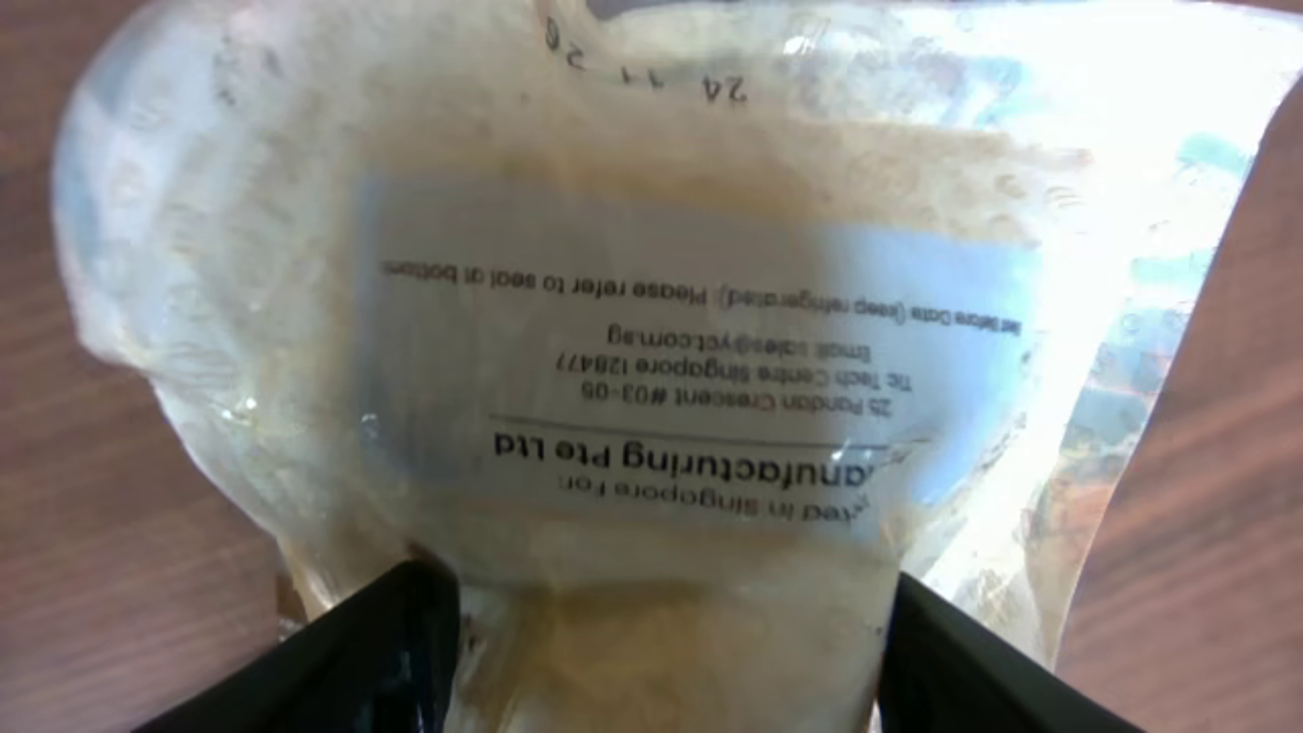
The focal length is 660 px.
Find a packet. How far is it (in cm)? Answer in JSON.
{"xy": [617, 302], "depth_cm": 8.0}
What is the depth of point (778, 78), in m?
0.09
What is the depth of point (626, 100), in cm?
8.9
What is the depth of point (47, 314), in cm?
9.7
